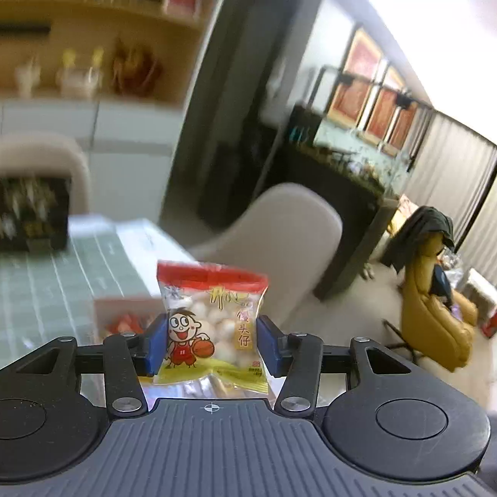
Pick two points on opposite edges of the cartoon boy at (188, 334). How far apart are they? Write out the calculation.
Actual span: about 2.7 cm
Opposite edges: (186, 364), (190, 311)
Span in the image = sqrt((190 - 186)^2 + (364 - 311)^2) = 53 px
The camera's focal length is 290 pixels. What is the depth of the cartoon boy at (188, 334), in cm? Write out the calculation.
Depth = focal length * actual span / span in the image = 290 * 2.7 / 53 = 14.8 cm
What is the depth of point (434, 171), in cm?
322.9
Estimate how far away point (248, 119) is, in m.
2.185
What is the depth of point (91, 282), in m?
0.466
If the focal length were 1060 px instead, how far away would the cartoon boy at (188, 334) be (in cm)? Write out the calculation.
Depth = focal length * actual span / span in the image = 1060 * 2.7 / 53 = 54.0 cm
